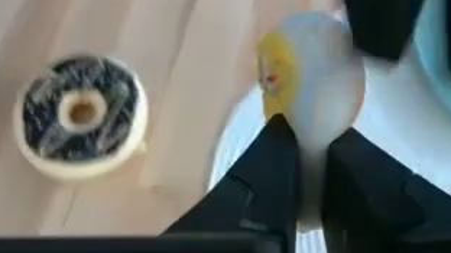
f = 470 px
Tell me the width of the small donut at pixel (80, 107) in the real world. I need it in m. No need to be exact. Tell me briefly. Close to 0.08 meters.
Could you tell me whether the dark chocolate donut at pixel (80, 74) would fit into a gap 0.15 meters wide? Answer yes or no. yes
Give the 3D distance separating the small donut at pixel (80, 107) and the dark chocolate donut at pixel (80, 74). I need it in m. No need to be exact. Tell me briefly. 0.02 meters
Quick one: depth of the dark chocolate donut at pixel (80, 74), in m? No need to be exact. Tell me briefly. Roughly 0.30 meters from the viewpoint.
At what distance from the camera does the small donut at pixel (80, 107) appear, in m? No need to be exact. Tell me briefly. Roughly 0.29 meters.
